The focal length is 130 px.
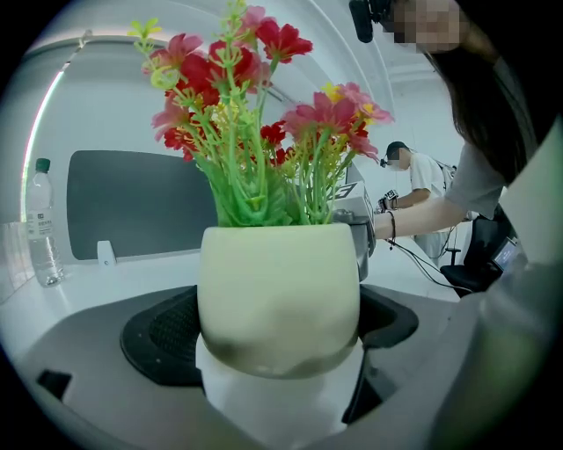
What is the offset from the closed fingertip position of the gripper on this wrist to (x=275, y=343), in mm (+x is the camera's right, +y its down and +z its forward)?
(-12, 12, -52)

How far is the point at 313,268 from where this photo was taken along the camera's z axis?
64mm

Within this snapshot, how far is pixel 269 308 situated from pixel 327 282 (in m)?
0.033

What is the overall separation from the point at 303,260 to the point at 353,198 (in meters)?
0.143

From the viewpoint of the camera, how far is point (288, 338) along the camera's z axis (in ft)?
0.190

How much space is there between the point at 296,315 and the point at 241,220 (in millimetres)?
64

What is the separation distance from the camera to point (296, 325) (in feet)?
0.194

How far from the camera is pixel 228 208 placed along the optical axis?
0.082m

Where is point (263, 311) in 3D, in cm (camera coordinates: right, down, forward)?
(-1.0, 4.5, 6.0)

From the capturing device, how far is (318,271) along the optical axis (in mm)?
64

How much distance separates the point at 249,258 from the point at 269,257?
0.010m

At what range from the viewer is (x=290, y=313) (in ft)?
0.198

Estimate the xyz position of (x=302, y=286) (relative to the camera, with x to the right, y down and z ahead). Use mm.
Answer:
(10, 31, 63)

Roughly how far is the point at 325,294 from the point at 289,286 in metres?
0.020

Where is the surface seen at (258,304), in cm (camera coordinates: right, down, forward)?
(-1.2, 4.1, 6.1)

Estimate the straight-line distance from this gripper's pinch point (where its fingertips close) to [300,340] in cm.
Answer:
5.3

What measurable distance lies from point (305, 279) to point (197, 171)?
390 millimetres

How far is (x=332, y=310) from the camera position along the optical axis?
2.45 inches

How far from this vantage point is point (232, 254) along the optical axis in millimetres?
66

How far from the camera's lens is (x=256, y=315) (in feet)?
0.197
